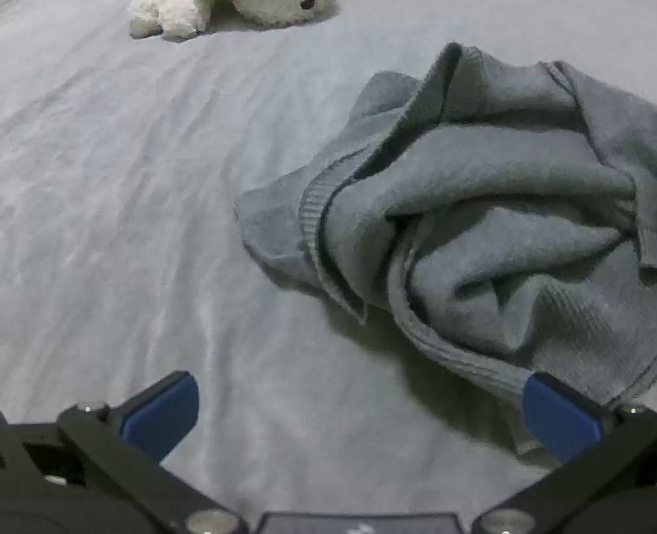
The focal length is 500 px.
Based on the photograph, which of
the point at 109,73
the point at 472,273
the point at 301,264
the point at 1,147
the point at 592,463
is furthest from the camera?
the point at 109,73

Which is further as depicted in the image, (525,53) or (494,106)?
(525,53)

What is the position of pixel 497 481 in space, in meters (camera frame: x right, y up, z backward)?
(0.064, -0.083, -0.176)

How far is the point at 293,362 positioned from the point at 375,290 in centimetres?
5.0

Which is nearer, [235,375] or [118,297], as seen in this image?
[235,375]

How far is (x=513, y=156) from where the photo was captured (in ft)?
0.687

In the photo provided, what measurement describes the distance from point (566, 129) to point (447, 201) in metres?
0.132

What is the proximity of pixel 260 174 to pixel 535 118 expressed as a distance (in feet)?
0.567

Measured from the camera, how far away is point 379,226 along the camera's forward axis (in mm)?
191

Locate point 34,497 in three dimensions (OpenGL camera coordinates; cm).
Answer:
(-4.4, -3.4, -6.0)

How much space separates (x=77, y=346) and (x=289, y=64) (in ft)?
1.041

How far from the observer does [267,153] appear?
1.101ft

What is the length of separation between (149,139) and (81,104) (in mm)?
138

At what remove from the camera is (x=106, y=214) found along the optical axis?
1.010 feet

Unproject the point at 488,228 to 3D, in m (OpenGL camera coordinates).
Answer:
(0.064, 0.015, -0.195)

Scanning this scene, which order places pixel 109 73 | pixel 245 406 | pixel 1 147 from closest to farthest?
1. pixel 245 406
2. pixel 1 147
3. pixel 109 73

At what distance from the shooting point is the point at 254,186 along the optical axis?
311 mm

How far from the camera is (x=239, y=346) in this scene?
22.9 centimetres

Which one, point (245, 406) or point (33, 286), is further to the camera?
point (33, 286)

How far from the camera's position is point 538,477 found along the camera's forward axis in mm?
174

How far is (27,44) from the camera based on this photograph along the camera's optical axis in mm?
639

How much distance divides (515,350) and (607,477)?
12.2 cm

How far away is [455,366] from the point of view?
188 millimetres
